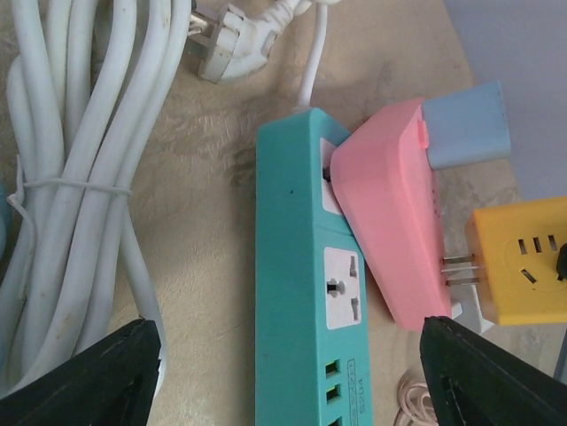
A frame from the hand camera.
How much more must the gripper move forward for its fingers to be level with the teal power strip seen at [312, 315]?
3 centimeters
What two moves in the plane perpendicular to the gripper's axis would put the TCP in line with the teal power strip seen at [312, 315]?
1 centimeter right / 2 centimeters down
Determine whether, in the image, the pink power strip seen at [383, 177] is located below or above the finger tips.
above
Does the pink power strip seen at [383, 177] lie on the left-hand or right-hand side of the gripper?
right
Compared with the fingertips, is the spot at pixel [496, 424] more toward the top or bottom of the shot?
bottom
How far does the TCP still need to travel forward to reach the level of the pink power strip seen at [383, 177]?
6 centimeters
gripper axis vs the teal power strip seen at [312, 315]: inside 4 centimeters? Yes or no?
yes
